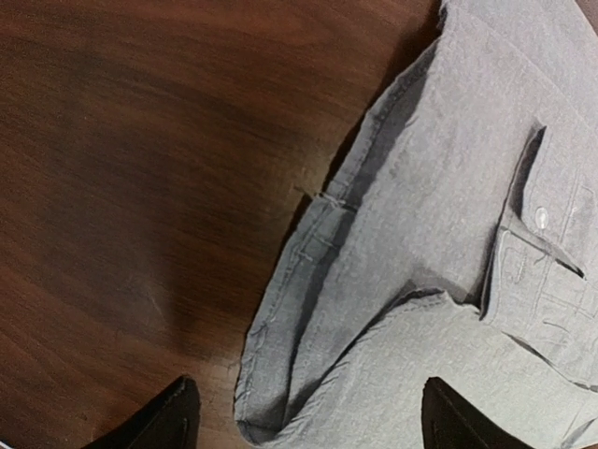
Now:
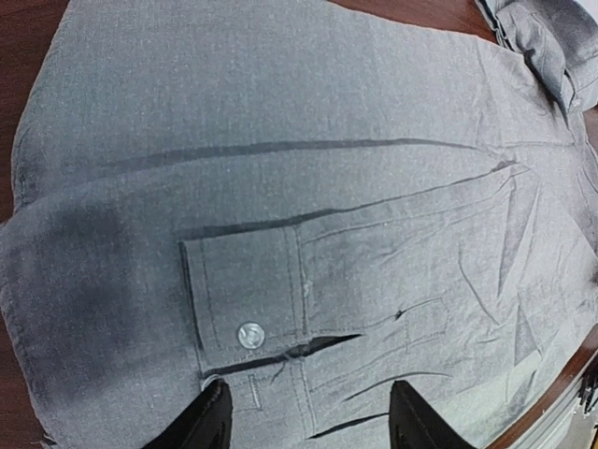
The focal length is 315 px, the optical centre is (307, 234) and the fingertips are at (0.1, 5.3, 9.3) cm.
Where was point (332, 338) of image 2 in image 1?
[565, 260]
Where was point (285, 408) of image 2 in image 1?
[528, 294]
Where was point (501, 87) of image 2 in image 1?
out of view
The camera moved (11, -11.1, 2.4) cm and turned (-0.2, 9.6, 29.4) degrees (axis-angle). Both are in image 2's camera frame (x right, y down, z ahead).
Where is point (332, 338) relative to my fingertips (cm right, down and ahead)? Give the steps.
Match in image 1: (565, 260)
Lens distortion: too large to triangulate
Depth: about 15.1 cm
Right of the camera: about 1.2 cm
Down from the camera: about 5.2 cm
From the fingertips = (right, down, depth) - fingertips = (1.2, 5.2, 15.1) - (0.1, 5.3, 9.3) = (1.1, -0.1, 5.8) cm
If I closed now, would that point be between the fingertips? no
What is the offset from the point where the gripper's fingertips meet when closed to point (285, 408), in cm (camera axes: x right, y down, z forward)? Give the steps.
Match in image 1: (528, 294)
Lens distortion: too large to triangulate
Depth: about 14.0 cm
Right of the camera: about -1.1 cm
Down from the camera: about 8.6 cm
From the fingertips = (right, down, depth) - fingertips = (-1.1, 8.6, 14.0) - (0.1, 5.3, 9.3) = (-1.2, 3.3, 4.7) cm
If I closed now, would that point be between the fingertips? no
